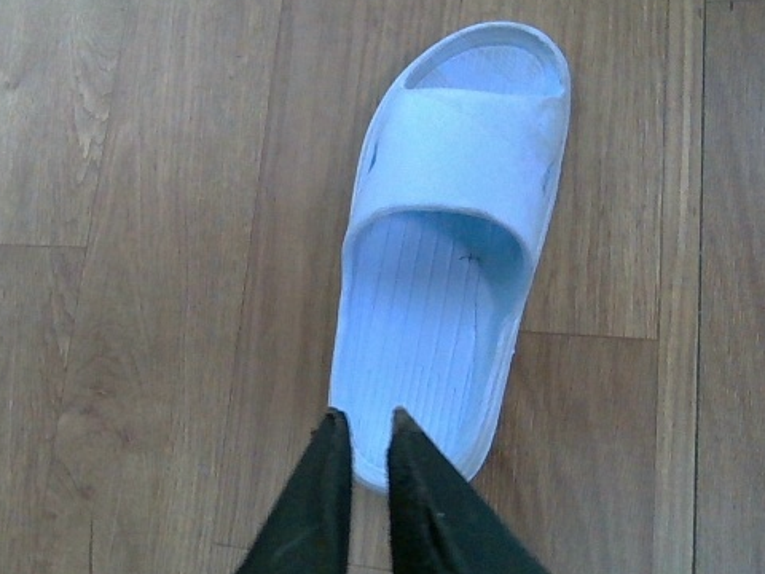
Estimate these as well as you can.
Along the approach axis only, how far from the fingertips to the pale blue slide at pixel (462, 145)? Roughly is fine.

19 centimetres from the fingertips.

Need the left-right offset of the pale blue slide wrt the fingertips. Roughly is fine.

Around 6 centimetres right.

